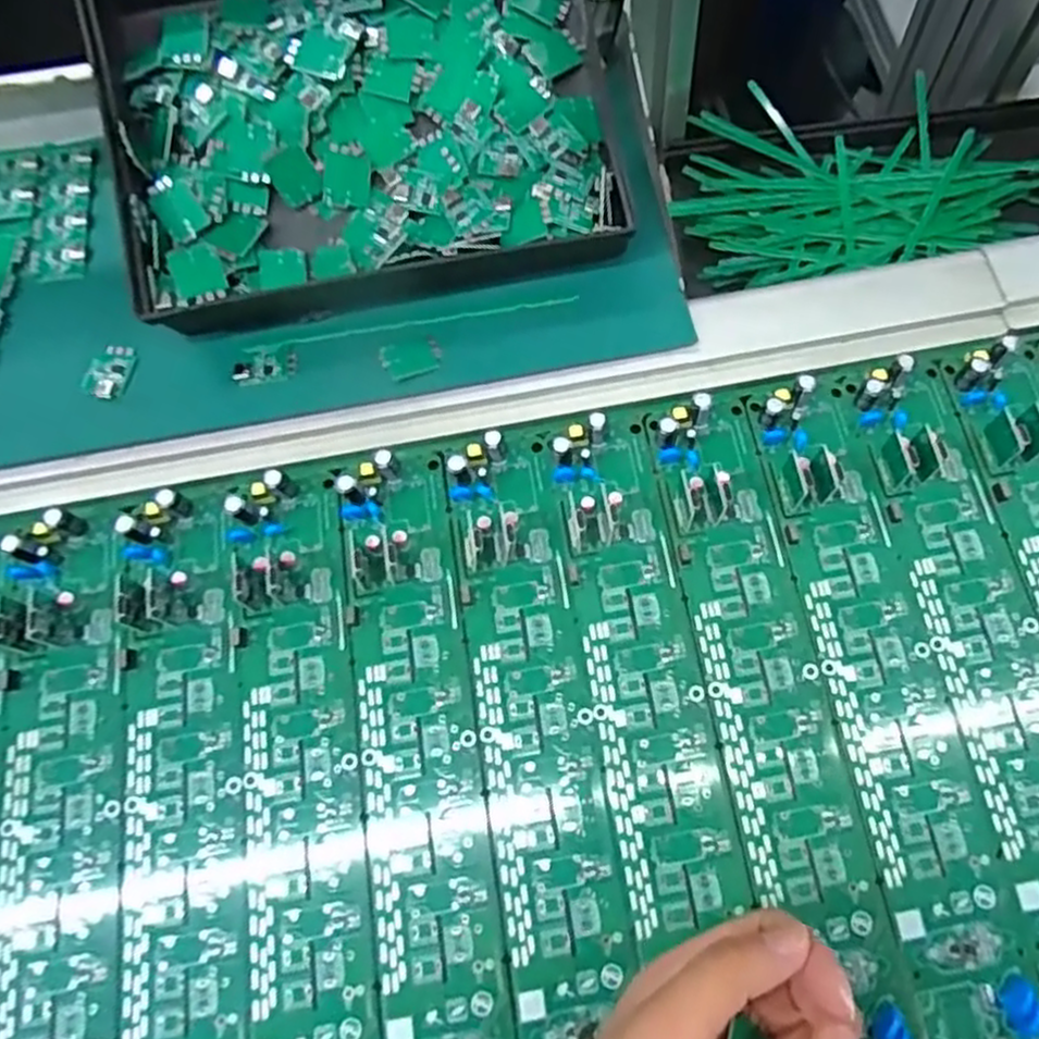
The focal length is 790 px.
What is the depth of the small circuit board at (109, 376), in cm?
37.3
